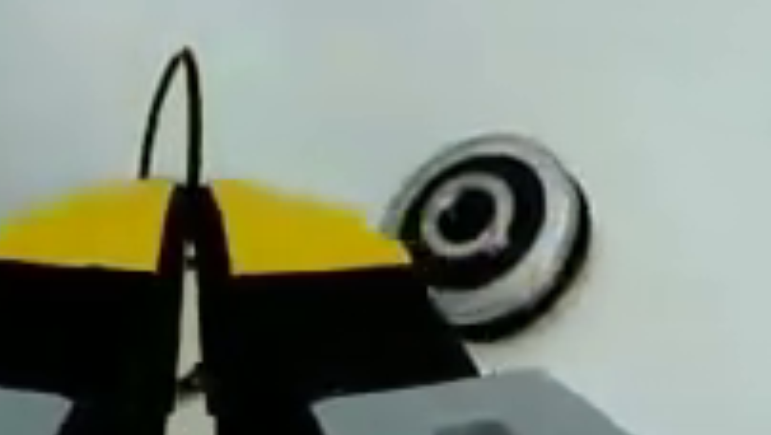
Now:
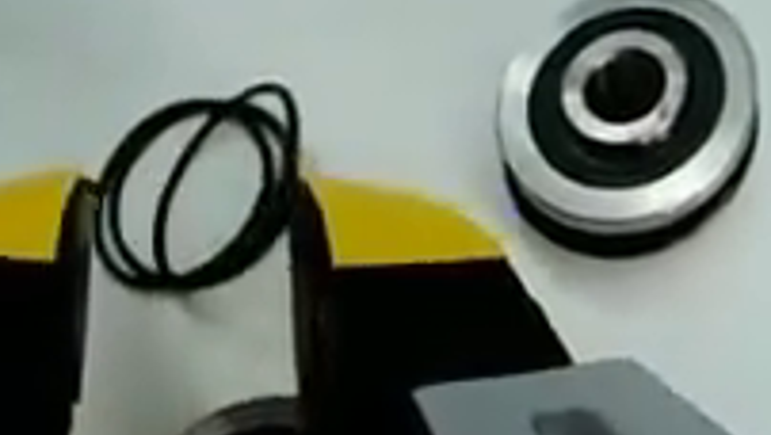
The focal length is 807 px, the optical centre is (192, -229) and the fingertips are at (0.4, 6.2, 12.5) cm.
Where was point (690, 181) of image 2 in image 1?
[517, 281]
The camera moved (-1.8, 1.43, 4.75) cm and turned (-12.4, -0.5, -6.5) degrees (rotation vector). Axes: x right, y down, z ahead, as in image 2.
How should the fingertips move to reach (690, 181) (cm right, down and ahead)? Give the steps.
Same point in image 1: (517, 281)
Lens distortion: too large to triangulate
Estimated depth ≈ 8.5 cm
Right of the camera ≈ 6.9 cm
Down from the camera ≈ 5.7 cm
From the fingertips = (right, down, depth) − fingertips = (6.9, 5.7, 8.5) − (0.4, 6.2, 12.5) = (6.5, -0.5, -4.0) cm
Would the fingertips close on that exact spot? no
